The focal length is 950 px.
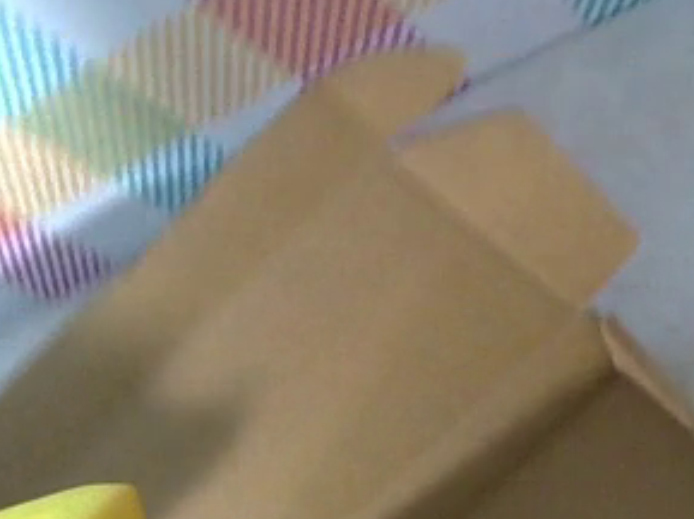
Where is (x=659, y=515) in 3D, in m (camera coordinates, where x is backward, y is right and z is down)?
(-0.440, 0.147, 0.121)

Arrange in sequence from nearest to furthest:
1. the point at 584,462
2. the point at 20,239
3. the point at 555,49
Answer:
1. the point at 584,462
2. the point at 555,49
3. the point at 20,239

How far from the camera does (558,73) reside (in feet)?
1.885

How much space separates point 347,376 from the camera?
0.413 meters

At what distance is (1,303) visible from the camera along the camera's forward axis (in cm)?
85.7

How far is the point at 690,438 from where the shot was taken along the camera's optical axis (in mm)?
442

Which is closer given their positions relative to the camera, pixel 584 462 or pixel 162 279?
pixel 162 279

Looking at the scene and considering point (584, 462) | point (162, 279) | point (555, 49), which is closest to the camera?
point (162, 279)

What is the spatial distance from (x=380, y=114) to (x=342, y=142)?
17 mm

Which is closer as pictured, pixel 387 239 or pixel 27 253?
pixel 387 239

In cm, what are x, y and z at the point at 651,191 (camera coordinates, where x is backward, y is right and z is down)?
(-50.3, 16.8, -3.7)

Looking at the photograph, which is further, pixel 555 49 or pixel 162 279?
pixel 555 49

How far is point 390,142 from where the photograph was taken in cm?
34.8

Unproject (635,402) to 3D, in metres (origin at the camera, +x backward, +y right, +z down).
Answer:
(-0.467, 0.145, 0.072)

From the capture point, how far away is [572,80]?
1.857 feet

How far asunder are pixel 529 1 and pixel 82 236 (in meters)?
0.403

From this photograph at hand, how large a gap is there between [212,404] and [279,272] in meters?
0.066

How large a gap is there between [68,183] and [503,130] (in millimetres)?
427

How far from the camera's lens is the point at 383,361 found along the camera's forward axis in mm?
417

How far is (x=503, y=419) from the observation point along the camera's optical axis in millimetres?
473

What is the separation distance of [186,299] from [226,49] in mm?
273

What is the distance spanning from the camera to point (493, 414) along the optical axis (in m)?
0.468

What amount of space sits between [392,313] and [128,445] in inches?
4.54
